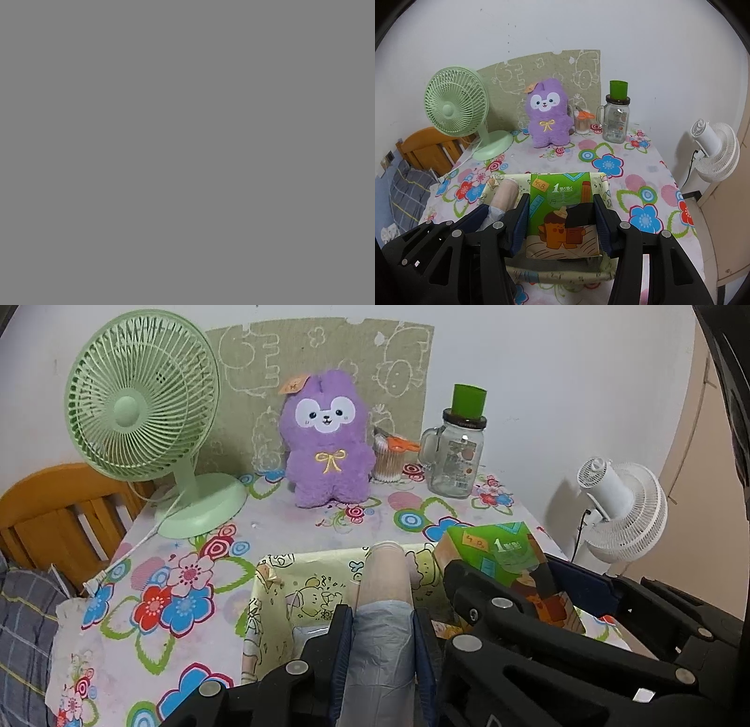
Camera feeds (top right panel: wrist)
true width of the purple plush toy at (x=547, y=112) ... 120 mm
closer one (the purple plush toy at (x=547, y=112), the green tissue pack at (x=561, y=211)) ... The green tissue pack
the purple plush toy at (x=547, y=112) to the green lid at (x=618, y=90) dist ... 209 mm
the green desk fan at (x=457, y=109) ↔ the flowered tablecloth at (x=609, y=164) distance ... 418 mm
